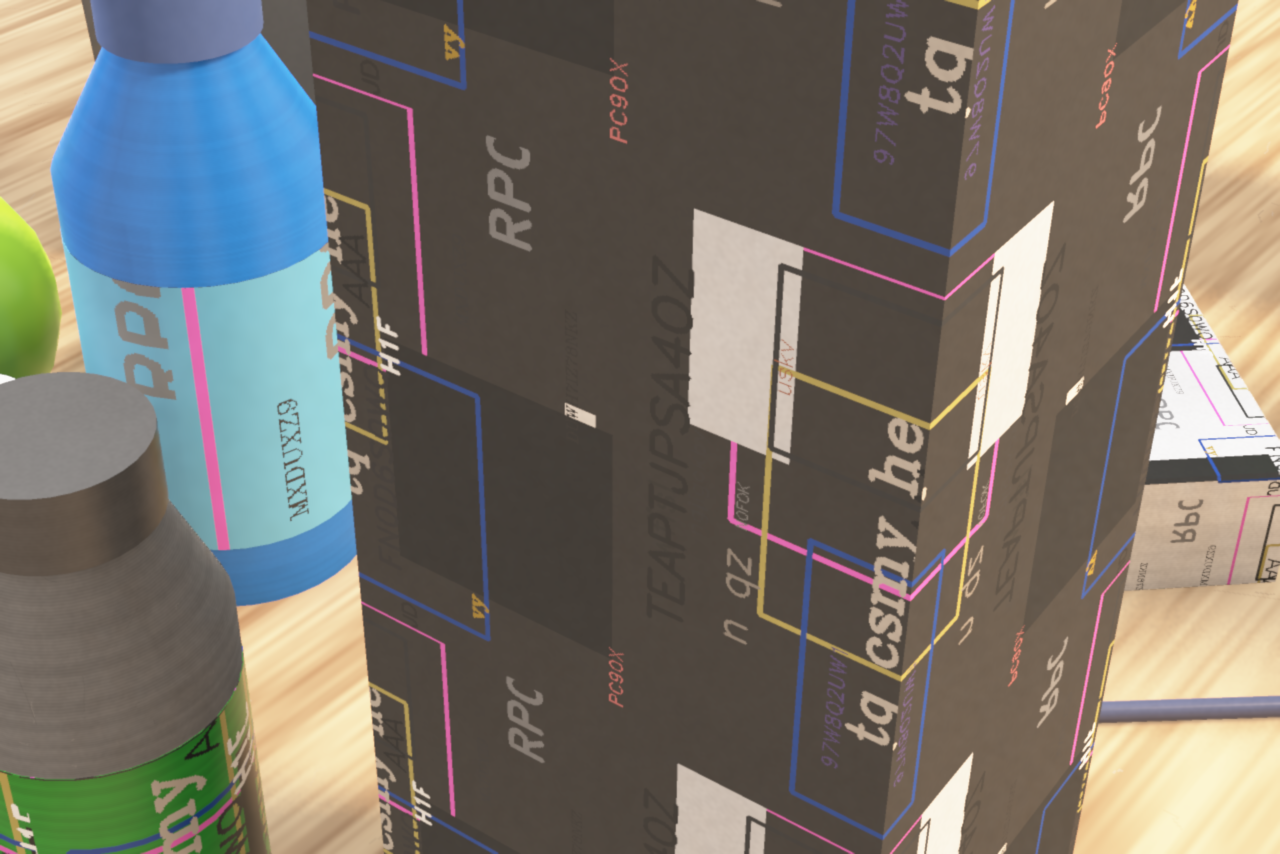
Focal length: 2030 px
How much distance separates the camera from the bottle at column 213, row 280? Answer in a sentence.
The distance between the lens and the bottle at column 213, row 280 is 0.370 m.
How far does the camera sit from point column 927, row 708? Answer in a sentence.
The z-distance from the camera to point column 927, row 708 is 0.220 m.
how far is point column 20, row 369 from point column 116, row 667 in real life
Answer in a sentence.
The distance separating point column 116, row 667 and point column 20, row 369 is roughly 0.170 m.
